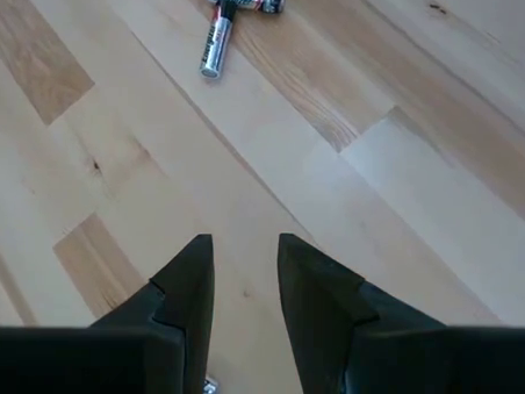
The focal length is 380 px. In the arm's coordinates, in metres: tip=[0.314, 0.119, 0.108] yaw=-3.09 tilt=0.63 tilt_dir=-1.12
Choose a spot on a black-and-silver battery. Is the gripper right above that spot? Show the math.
Black-and-silver battery: at (221, 27)
Going straight down, the gripper lands at: (280, 262)
Gap right in the image ≈ -0.030 m
Gap up in the image ≈ 0.146 m
Image right, in the arm's axes = (cos(yaw), sin(yaw)) = (cos(-3.09), sin(-3.09)) = (-0.999, -0.052)
Image up, in the arm's axes = (-sin(yaw), cos(yaw)) = (0.052, -0.999)
Move = gap right × image right + gap up × image up = -0.030 × (-0.999, -0.052) + 0.146 × (0.052, -0.999) = (0.038, -0.144) m
New position = tip + move = (0.314, 0.119) + (0.038, -0.144) = (0.352, -0.025) m
Length of the move = √(0.038² + (-0.144)²) = 0.149 m
Lined up (within 0.02 m)? 0.149 ≥ 0.02, so no
